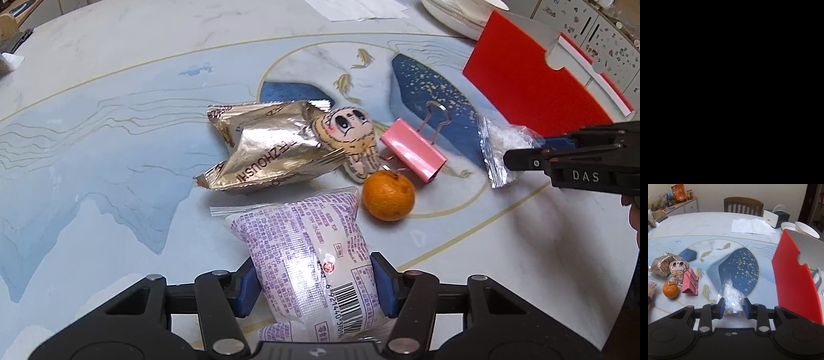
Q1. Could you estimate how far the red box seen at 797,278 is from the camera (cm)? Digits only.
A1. 14.0

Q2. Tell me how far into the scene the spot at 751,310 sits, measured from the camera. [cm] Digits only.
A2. 9.7

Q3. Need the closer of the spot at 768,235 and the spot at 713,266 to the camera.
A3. spot at 713,266

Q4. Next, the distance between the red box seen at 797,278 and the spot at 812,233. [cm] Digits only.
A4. 32.1

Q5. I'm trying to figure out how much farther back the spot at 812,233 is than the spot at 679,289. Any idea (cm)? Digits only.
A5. 10.2

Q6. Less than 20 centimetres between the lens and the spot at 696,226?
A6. no

